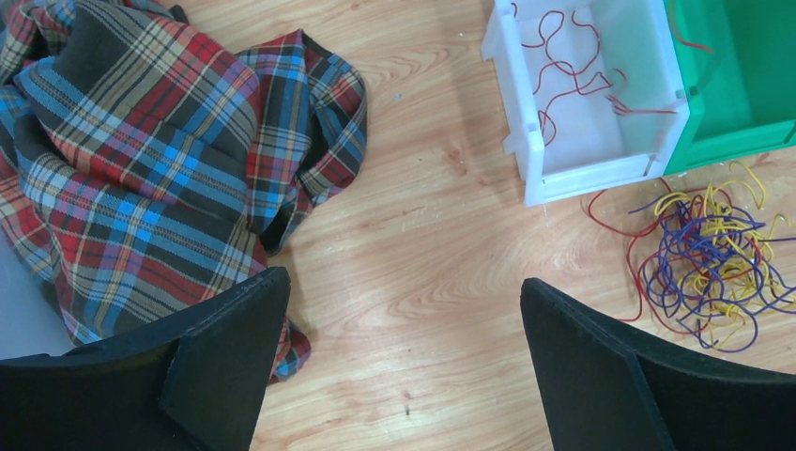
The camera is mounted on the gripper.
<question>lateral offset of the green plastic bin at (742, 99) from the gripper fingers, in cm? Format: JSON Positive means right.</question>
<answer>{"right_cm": 30.8}</answer>
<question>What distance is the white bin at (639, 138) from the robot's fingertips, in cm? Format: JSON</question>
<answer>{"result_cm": 29.8}</answer>
